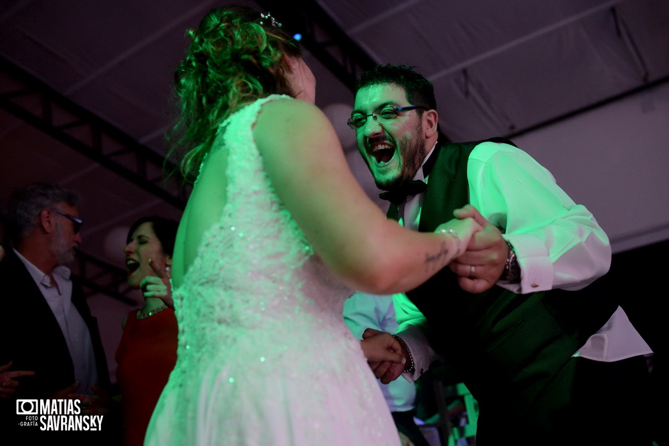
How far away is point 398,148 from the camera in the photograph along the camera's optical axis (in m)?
2.33

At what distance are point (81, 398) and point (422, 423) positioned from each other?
2560 millimetres

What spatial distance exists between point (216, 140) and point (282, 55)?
0.29 metres

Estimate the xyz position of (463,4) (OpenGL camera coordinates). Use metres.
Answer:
(1.18, 2.00, -5.39)

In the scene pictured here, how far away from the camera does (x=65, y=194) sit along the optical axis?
387cm

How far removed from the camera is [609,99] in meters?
6.63

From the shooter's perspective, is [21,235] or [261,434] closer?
[261,434]

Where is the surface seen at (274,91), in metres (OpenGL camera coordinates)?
(-0.14, 0.30, -1.34)

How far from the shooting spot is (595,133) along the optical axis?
21.9 ft

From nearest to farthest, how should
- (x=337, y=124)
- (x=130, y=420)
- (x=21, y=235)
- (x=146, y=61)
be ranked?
(x=130, y=420) → (x=21, y=235) → (x=337, y=124) → (x=146, y=61)

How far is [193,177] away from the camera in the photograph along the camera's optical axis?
1617 millimetres

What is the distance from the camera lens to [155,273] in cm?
307

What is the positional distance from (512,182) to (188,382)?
3.88 feet

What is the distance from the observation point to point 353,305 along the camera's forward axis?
3.55 metres

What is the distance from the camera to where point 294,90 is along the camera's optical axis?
138 centimetres

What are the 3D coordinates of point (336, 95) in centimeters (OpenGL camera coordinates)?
(2, 148, -680)

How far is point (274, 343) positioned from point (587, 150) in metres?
6.47

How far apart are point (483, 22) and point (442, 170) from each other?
13.5ft

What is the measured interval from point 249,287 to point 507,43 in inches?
214

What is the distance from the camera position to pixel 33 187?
12.5 feet

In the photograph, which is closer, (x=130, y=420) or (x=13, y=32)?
(x=130, y=420)

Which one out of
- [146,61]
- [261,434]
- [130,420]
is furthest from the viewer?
[146,61]

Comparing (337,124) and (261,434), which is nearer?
(261,434)
